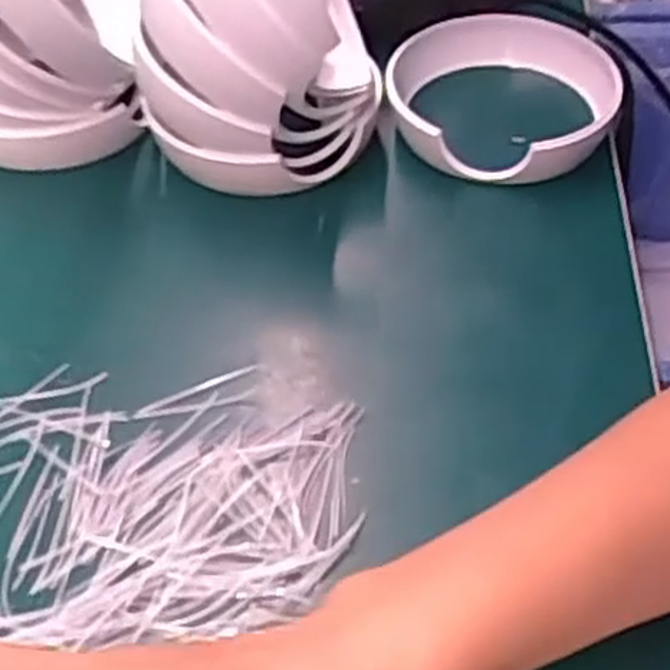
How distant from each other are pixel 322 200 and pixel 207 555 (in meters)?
0.215

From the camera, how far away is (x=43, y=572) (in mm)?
357

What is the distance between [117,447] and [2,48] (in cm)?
19.1

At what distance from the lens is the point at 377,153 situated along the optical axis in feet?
1.721

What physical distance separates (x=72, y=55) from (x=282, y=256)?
13.8 cm

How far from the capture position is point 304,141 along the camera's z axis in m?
0.478

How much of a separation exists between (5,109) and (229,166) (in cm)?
10.7

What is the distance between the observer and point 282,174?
483mm

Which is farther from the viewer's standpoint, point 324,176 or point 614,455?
point 324,176

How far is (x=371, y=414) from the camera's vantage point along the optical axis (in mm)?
399

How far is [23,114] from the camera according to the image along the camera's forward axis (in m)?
0.484

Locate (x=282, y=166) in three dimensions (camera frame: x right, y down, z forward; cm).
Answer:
(-2.4, -8.0, 47.9)

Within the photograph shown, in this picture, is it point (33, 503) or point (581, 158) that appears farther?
point (581, 158)

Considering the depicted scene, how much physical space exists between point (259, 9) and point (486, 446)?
0.202m

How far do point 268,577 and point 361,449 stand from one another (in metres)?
0.064

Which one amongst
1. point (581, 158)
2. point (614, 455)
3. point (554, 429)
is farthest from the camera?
point (581, 158)

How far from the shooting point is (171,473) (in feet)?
1.255

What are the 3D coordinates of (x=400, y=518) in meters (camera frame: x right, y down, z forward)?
(0.024, 0.067, 0.364)

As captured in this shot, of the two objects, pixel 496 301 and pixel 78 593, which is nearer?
pixel 78 593

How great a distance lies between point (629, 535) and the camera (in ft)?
0.866

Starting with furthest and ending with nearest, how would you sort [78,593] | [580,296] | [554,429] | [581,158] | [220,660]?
[581,158] → [580,296] → [554,429] → [78,593] → [220,660]

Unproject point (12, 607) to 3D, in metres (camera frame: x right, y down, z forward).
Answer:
(-0.110, 0.093, 0.349)

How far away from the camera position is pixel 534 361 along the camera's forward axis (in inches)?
16.40
